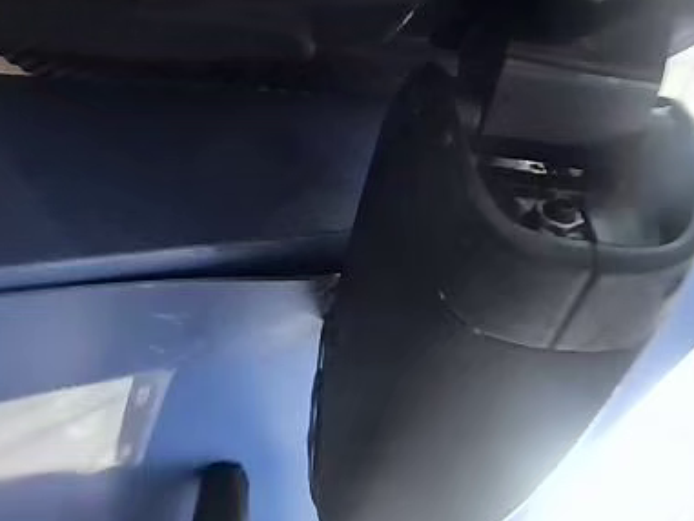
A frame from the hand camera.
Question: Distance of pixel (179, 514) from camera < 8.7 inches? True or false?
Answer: True.

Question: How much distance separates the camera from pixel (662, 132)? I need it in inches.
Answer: 2.4

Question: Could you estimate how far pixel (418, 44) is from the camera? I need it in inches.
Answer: 3.0

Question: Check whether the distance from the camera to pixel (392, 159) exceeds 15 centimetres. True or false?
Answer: False.

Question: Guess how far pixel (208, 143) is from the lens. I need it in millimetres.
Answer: 102

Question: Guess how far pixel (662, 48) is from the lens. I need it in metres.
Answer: 0.055

